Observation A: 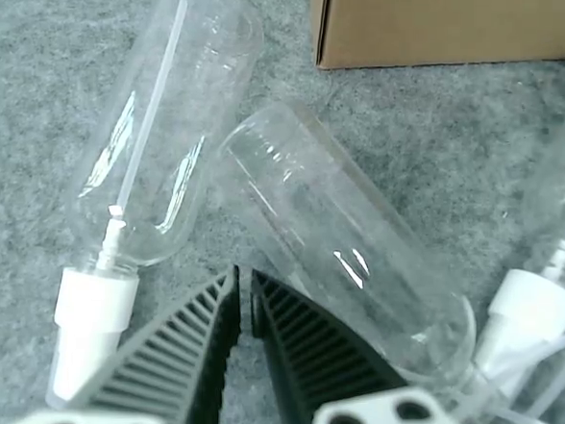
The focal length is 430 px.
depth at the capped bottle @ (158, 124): 19.0 cm
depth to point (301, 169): 17.9 cm
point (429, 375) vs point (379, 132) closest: point (429, 375)
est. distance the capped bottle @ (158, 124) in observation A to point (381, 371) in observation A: 14.5 cm
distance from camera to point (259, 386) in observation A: 15.3 cm
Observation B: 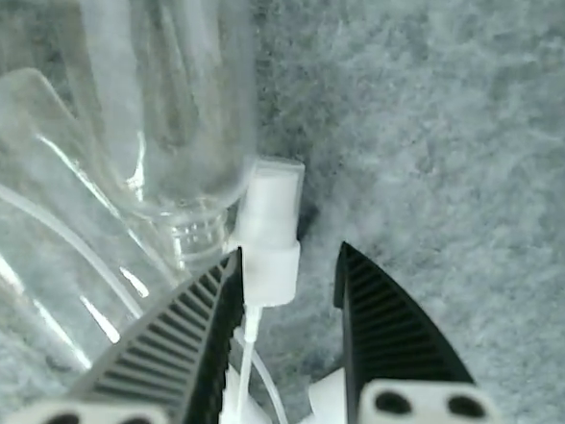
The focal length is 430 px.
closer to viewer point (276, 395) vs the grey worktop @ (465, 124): the grey worktop @ (465, 124)
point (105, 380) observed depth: 8.4 cm
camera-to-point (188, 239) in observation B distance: 16.0 cm
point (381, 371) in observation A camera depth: 8.6 cm
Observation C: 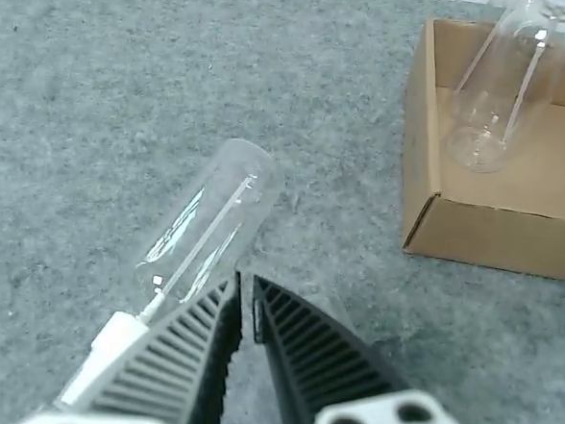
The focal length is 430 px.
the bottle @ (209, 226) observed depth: 25.0 cm
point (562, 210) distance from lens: 26.3 cm
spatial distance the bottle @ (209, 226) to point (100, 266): 6.1 cm
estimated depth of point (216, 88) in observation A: 19.4 cm
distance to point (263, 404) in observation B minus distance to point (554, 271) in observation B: 3.1 cm
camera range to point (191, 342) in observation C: 9.7 cm
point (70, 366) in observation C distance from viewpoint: 20.4 cm
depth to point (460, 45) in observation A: 17.9 cm
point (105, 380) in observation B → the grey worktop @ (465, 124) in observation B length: 12.5 cm
